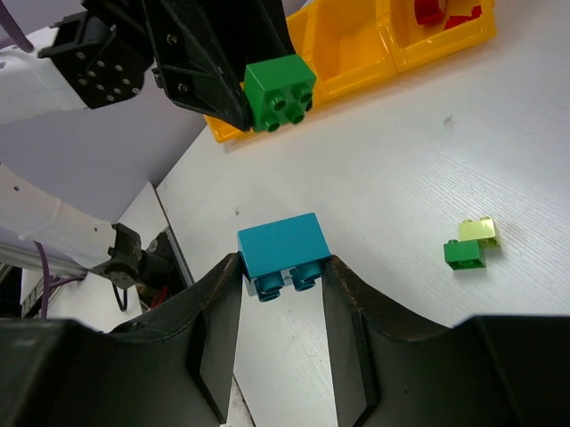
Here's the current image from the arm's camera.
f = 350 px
> If the only one of the yellow-green brick at (x=482, y=230) and the blue brick at (x=283, y=251) left unmoved is the one nearest the lens, is the yellow-green brick at (x=482, y=230) left unmoved?
no
> Suppose we store range-from-camera for the green brick at (x=280, y=84) and the yellow-green brick at (x=482, y=230). Which gets the maximum of the two ranges, the yellow-green brick at (x=482, y=230) or the green brick at (x=280, y=84)?
the yellow-green brick
> Does nudging the yellow-green brick at (x=482, y=230) on its right side, as the camera sees it, move it farther or closer, relative to the green brick at (x=280, y=84)?
closer
> If this photo were mirrored left-to-right, would the yellow-green brick at (x=482, y=230) appear on the left or right of the green brick at (x=280, y=84)?
left
